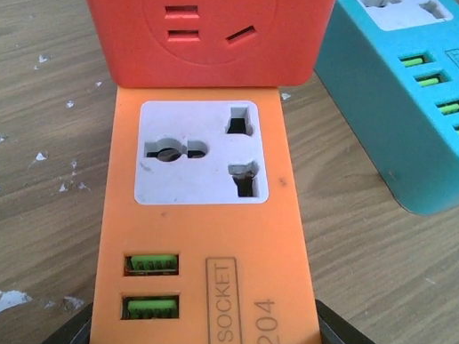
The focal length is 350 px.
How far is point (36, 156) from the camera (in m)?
0.126
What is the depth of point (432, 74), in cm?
12.0
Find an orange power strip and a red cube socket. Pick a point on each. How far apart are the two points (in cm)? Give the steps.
Orange power strip: pixel (206, 321), depth ~ 7.4 cm
Red cube socket: pixel (168, 34), depth ~ 8.4 cm
Difference across the image ~ 6.7 cm
Depth difference = 8.4 - 7.4 = 1.0 cm
Distance = sqrt(difference across the image**2 + depth difference**2) = sqrt(6.7**2 + 1.0**2) = 6.8 cm
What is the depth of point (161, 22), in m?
0.080
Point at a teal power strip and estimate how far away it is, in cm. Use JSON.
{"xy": [404, 63], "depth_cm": 12.2}
